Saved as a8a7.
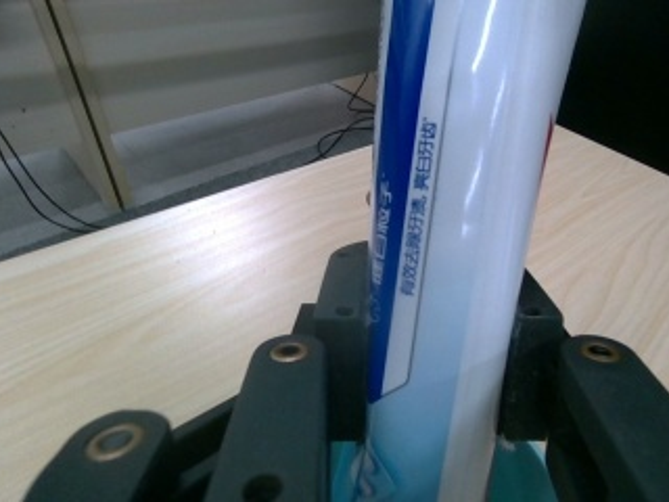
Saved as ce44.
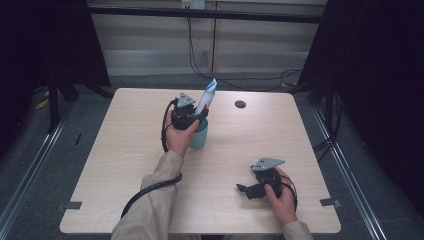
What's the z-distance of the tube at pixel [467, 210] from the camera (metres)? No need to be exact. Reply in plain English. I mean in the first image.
It's 0.07 m away.

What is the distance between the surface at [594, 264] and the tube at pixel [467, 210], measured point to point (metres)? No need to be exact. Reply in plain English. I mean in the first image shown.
Looks like 0.30 m.

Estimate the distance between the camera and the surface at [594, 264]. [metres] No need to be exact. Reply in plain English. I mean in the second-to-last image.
That's 0.31 m.

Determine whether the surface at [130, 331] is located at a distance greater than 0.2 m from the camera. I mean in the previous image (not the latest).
yes

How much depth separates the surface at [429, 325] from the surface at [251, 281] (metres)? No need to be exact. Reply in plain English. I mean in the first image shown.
The surface at [251, 281] is farther by 0.22 m.

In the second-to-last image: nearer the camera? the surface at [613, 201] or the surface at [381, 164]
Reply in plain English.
It's the surface at [381, 164].

